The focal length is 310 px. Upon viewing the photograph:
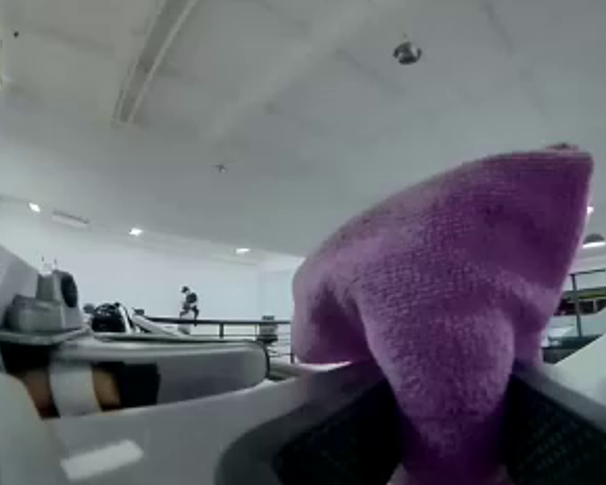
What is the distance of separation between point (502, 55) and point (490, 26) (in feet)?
1.355

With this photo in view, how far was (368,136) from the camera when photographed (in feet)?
14.103

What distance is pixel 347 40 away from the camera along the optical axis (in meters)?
2.642

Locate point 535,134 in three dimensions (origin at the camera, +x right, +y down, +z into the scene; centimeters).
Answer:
(310.6, -150.9, 333.9)

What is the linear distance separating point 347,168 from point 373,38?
2.827 meters

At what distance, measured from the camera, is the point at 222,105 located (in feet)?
13.180

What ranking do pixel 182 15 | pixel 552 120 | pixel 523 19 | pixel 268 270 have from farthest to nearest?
1. pixel 268 270
2. pixel 552 120
3. pixel 182 15
4. pixel 523 19

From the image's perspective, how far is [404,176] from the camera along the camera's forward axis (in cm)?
534.3

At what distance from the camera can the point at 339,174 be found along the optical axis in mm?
5663

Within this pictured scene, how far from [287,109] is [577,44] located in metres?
3.488

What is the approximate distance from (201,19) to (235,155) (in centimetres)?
261.4

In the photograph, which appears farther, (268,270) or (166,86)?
(268,270)

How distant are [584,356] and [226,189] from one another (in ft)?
16.782

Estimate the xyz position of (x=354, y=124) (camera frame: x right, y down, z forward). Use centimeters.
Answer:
(60.7, -157.6, 407.5)

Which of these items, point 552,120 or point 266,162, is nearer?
point 552,120

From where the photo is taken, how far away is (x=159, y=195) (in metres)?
4.855

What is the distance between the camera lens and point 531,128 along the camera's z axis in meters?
3.236

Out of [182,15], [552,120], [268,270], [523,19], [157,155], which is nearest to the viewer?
[523,19]

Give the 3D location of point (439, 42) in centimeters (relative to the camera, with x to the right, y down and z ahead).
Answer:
(114.7, -192.0, 244.6)

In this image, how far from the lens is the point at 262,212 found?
565.3cm

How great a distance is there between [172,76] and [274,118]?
136.1 cm

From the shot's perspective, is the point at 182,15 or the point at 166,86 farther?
the point at 166,86

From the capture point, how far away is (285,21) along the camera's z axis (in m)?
2.594
